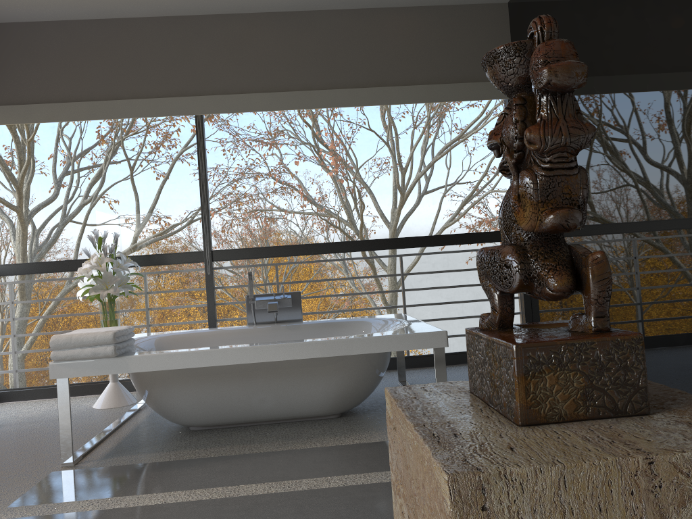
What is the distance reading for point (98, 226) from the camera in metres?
6.78

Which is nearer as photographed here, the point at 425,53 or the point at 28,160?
the point at 425,53

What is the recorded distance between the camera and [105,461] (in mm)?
2920

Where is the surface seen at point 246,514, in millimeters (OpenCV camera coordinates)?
(-353, 932, 2138)

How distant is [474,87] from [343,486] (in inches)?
145

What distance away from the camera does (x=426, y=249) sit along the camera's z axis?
6.67 metres

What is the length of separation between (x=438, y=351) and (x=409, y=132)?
4.54m

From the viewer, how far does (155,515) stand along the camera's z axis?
219 cm

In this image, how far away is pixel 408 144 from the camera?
703cm

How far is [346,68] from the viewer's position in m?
4.94

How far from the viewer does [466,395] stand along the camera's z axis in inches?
26.1

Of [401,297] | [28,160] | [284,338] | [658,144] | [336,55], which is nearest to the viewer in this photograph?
[658,144]

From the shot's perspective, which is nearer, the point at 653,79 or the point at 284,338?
the point at 653,79

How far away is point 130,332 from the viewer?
311cm

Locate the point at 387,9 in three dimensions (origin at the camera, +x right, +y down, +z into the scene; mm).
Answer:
(346, -2027, 4984)

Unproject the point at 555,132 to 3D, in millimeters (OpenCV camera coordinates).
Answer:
(189, -109, 540)

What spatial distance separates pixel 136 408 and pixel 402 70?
10.9ft

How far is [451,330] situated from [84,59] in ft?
14.7

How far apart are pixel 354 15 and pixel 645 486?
502 cm

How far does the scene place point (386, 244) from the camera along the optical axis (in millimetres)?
4949

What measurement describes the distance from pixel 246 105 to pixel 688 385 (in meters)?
3.65

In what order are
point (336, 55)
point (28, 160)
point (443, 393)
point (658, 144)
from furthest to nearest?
point (28, 160), point (336, 55), point (658, 144), point (443, 393)

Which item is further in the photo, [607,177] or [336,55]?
[336,55]
